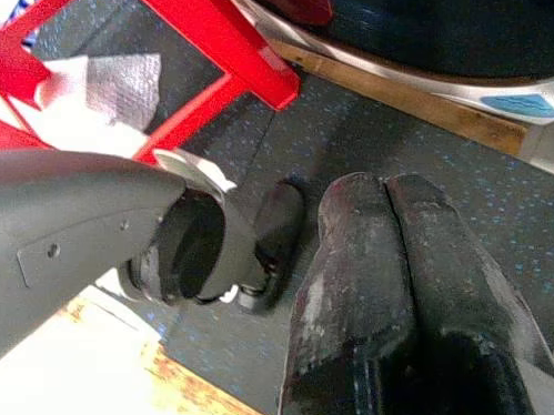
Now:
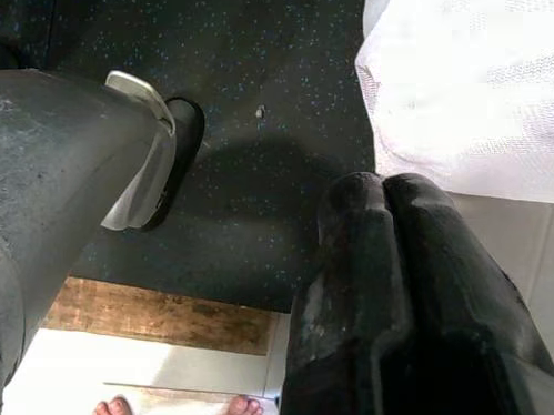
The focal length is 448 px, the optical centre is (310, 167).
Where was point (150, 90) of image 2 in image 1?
hidden
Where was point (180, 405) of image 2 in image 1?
out of view
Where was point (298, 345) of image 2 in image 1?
on the gripper
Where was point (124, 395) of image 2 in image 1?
out of view
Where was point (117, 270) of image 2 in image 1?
[246, 392]
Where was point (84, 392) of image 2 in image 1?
out of view
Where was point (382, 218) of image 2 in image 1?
on the gripper
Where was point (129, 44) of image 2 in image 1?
[317, 180]
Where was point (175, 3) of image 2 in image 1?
[369, 153]
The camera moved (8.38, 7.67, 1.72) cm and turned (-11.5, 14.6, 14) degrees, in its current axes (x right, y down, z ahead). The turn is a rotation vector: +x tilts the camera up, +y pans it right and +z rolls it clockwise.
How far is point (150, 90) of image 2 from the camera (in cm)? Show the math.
Same point in image 1: hidden, so can't triangulate
Depth ≈ 29.2 cm
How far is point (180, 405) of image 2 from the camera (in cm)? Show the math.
Same point in image 1: out of view, so can't triangulate
Depth ≈ 73.4 cm
